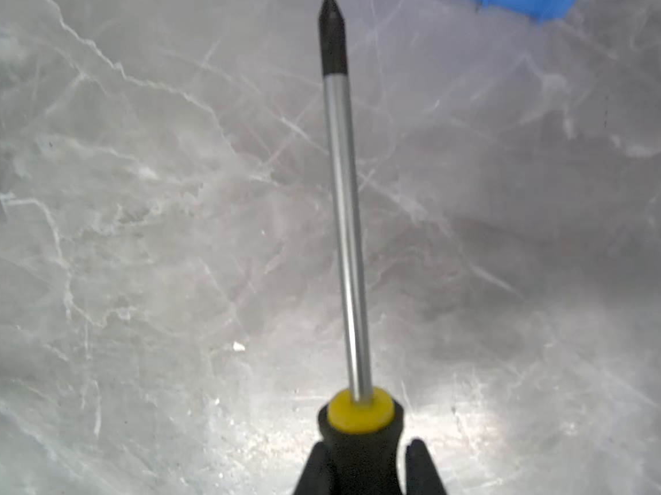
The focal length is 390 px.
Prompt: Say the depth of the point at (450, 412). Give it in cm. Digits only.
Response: 16.5

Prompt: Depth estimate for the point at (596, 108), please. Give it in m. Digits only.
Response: 0.143

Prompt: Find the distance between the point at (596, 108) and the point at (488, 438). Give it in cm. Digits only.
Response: 13.4

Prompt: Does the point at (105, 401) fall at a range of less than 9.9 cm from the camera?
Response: No

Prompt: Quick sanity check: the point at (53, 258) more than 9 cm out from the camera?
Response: Yes

